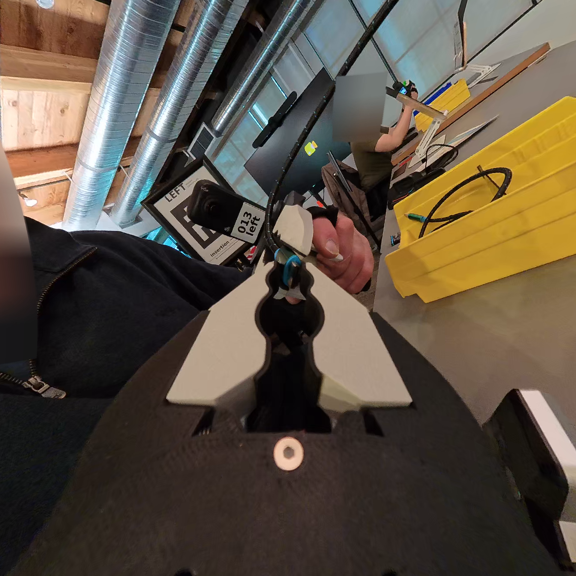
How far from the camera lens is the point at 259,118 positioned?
15.231ft

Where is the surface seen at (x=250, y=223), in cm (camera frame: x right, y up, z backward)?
(-4.2, 7.3, -27.1)

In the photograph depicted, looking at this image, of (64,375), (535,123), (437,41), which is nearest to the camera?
(64,375)

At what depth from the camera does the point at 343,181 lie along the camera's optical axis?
1704 mm

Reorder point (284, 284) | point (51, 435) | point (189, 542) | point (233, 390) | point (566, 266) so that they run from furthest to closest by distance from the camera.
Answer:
1. point (566, 266)
2. point (51, 435)
3. point (284, 284)
4. point (233, 390)
5. point (189, 542)

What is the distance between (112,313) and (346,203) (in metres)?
2.16

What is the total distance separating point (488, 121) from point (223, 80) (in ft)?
15.43

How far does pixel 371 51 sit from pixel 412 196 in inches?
193.05

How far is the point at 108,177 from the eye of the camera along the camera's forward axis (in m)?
3.31

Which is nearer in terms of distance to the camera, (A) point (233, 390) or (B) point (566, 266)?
(A) point (233, 390)

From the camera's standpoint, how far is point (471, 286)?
314mm

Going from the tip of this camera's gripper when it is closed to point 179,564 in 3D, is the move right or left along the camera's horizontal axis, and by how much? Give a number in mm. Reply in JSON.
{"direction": "left", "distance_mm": 17}

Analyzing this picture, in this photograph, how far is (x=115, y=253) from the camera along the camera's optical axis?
1.152 ft

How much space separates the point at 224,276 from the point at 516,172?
1.637ft

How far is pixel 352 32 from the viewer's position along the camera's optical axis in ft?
12.07

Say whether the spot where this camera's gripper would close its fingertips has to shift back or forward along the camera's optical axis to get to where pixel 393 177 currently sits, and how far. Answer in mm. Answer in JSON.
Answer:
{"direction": "forward", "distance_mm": 1165}

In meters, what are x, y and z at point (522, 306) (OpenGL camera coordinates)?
(0.247, -0.019, -0.255)

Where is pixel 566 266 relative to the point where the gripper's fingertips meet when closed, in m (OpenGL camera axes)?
(0.293, 0.007, -0.102)

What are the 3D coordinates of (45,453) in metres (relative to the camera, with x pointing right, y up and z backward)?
(-0.183, -0.124, -0.182)

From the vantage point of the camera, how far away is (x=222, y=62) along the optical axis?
3635 mm

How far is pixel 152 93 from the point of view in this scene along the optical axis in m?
3.24

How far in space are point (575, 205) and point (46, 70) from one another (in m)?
3.74

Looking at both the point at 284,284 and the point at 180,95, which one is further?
the point at 180,95

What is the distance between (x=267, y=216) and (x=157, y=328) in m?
0.20

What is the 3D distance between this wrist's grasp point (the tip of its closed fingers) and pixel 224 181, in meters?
0.73

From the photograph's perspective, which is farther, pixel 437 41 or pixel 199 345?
pixel 437 41

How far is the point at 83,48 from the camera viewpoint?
2461 millimetres
